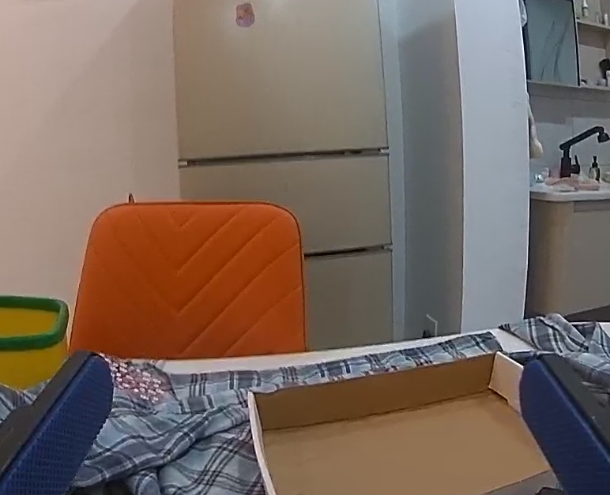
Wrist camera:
Input: Which one is less deep in the scene, the open cardboard box at pixel 394,430 or the spot at pixel 412,5?
A: the open cardboard box at pixel 394,430
B: the spot at pixel 412,5
Output: A
Input: Please tell me the depth of the blue plaid shirt at pixel 173,485 as seen from the camera.
A: 12 inches
B: 25 inches
Output: A
Input: From the camera, how far is the orange chair at pixel 193,276?
A: 12 inches
B: 25 inches
Output: B
Input: How much distance separates the camera from the tall beige fridge at pixel 281,35?
A: 43 inches
B: 92 inches
C: 134 inches
D: 63 inches
Output: A
Input: The spot at pixel 40,243 — depth?
A: 23 inches
B: 99 inches
C: 61 inches
D: 38 inches
Output: C
